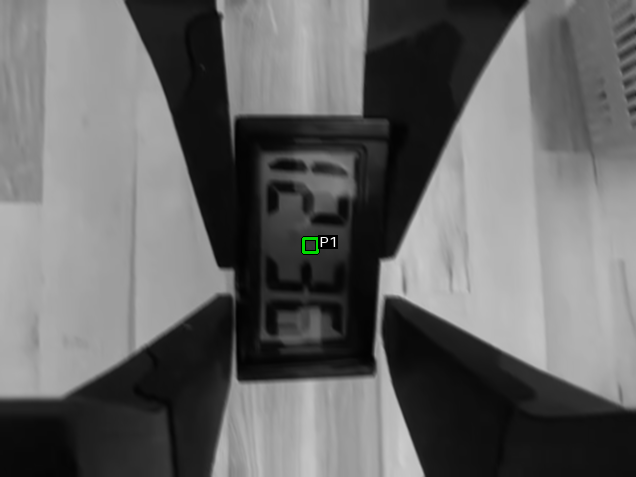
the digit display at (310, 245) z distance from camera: 0.10 m
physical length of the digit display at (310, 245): 0.06 m
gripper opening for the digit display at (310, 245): 0.03 m
